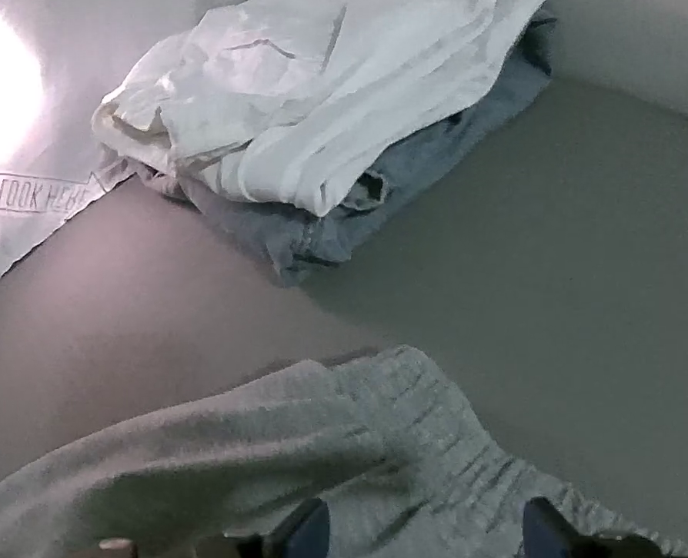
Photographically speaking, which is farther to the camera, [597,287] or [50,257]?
[50,257]

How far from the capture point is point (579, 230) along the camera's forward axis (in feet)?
1.10

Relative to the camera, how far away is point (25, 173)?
20.76 inches

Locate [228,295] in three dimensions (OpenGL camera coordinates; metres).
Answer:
(-0.079, -0.010, -0.384)

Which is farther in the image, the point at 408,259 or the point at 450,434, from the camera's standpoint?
the point at 408,259

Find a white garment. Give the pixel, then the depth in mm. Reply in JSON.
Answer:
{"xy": [342, 66], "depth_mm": 369}

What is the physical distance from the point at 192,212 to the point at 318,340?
21.1cm

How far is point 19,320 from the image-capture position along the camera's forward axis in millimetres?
455

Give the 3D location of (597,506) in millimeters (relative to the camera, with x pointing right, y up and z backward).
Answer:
(109, -97, -214)

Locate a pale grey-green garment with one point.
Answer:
(235, 450)

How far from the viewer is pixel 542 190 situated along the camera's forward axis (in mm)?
372

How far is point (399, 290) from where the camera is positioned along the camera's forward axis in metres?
0.34

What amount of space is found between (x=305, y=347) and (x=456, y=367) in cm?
9.0

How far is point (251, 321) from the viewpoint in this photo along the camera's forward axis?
14.10 inches

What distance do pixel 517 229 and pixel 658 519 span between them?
203 mm

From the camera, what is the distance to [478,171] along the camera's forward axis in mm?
405

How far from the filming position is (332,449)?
0.24 metres

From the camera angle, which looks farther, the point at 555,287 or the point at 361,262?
the point at 361,262

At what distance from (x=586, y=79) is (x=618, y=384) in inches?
12.56
